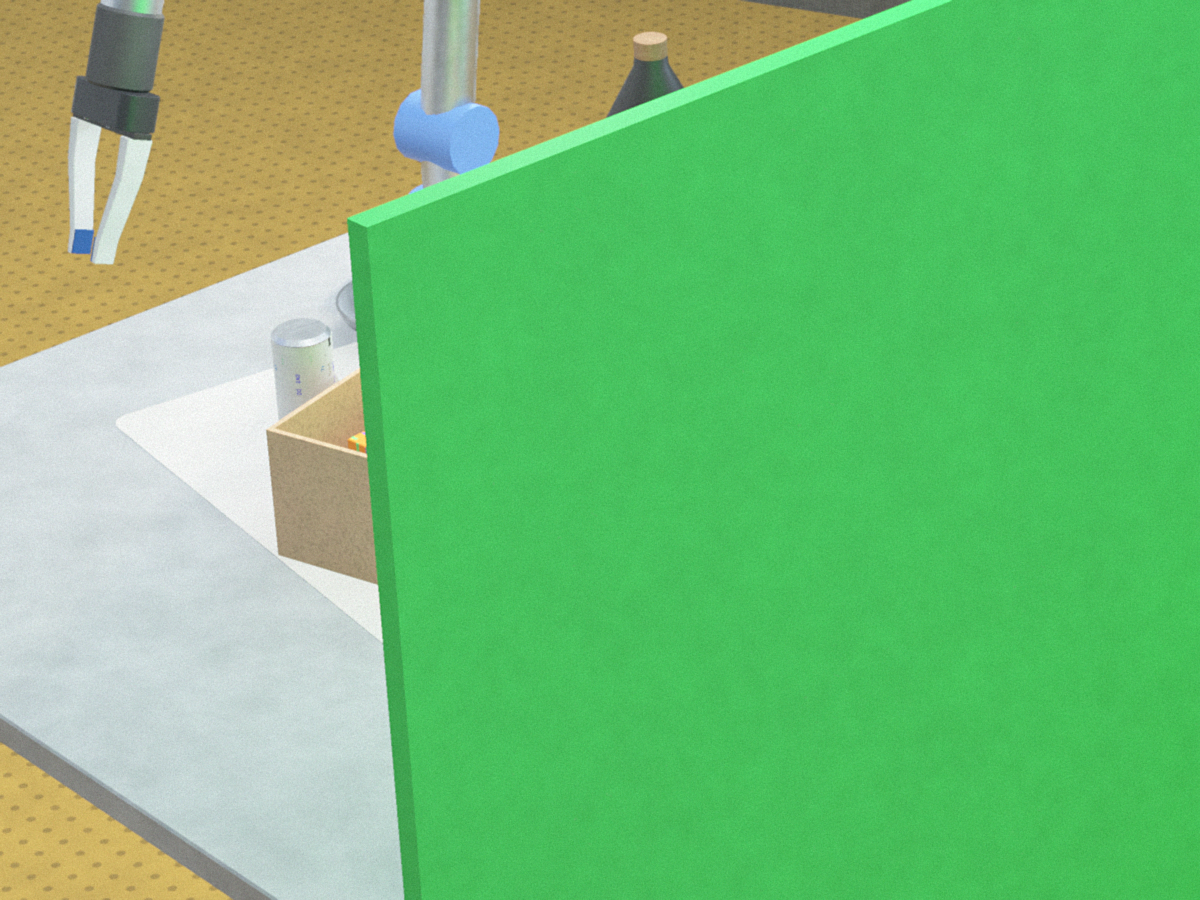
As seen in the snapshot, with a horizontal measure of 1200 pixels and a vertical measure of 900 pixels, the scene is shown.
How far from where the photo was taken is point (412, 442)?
2313 mm

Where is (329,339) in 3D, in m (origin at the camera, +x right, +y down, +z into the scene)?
(-0.235, -0.096, 3.165)

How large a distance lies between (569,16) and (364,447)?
330.9cm

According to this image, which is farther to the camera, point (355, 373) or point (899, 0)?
point (899, 0)

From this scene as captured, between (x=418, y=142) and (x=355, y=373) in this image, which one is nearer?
(x=355, y=373)

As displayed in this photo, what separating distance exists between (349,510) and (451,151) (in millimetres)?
665

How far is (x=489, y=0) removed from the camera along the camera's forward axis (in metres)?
6.365

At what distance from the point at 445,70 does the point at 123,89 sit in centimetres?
43.2

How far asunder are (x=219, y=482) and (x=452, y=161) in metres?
0.526

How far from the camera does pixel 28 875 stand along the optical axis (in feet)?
13.188

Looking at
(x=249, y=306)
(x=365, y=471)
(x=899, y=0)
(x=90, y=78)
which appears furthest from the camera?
(x=899, y=0)

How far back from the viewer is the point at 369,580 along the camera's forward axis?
3040 millimetres

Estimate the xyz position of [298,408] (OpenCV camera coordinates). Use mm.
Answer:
(-253, -35, 3065)

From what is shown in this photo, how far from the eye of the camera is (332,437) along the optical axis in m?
3.110

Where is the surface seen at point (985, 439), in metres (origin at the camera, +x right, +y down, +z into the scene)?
(0.286, -0.008, 2.711)

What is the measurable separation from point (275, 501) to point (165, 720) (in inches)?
10.65

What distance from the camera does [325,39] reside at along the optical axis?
245.44 inches

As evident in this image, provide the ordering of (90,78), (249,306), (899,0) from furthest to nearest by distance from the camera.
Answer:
(899,0) > (249,306) > (90,78)

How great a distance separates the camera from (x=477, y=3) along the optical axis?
11.721 ft

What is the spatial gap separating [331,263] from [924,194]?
3.781ft

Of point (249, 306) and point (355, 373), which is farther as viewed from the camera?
point (249, 306)

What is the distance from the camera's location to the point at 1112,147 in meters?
2.699

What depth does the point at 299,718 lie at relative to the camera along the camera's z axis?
2857 millimetres
